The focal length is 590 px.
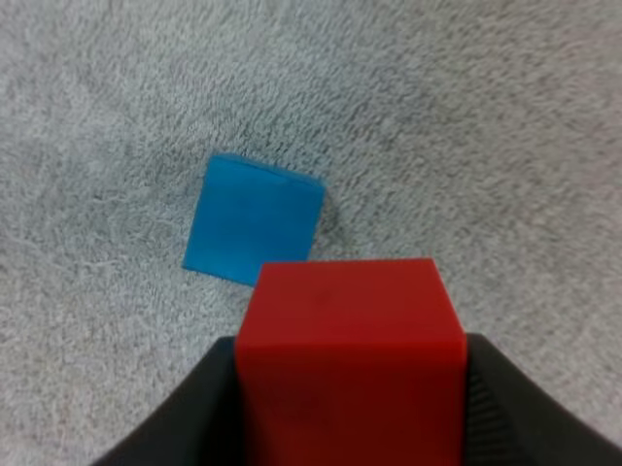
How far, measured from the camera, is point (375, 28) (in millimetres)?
231

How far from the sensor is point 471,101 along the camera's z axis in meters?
0.23

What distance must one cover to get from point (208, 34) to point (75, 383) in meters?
0.16

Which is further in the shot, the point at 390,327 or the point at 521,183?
the point at 521,183

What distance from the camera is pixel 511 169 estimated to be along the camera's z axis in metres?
0.24

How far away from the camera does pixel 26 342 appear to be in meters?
0.25

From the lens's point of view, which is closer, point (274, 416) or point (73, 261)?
point (274, 416)

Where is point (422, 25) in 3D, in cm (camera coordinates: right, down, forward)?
(4.0, -8.4, 23.1)

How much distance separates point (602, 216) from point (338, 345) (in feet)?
0.57

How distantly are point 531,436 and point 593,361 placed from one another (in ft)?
0.62

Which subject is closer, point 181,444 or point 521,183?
point 181,444

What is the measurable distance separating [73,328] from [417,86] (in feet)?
0.57

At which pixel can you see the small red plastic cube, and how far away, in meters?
[350,360], 0.108 meters

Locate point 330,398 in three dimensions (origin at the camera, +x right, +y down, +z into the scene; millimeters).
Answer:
(2, 29, 110)

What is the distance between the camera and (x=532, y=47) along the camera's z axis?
23.1 cm

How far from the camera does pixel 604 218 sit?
0.789ft

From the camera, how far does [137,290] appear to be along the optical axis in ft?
0.81

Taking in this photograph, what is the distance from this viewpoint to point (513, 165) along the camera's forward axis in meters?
0.24
